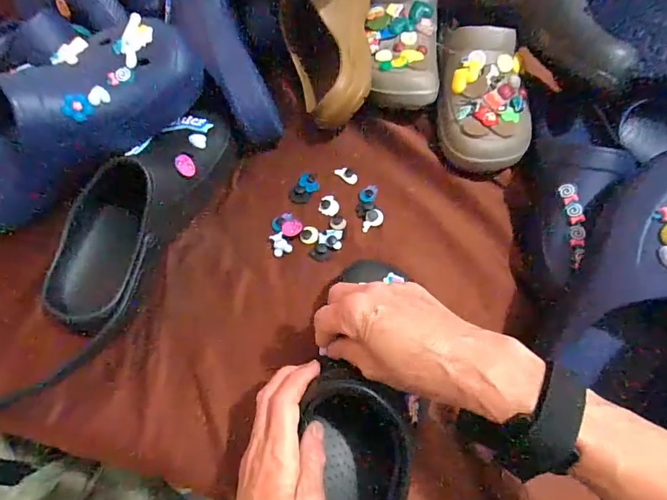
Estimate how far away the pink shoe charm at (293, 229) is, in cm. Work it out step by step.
Edges: (281, 228), (303, 228)
True size ≈ 2.5 cm
Size in pixels = 303 − 281 = 22 px
Focal length ≈ 430 px
Distance = focal length × true size / size in pixels = 430 × 2.5 / 22 = 48.9 cm
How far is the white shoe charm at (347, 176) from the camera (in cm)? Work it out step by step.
Edges: (335, 169), (355, 183)
True size ≈ 3.1 cm
Size in pixels = √((355 − 335)² + (183 − 169)²) = 24 px
Distance = focal length × true size / size in pixels = 430 × 3.1 / 24 = 55.5 cm
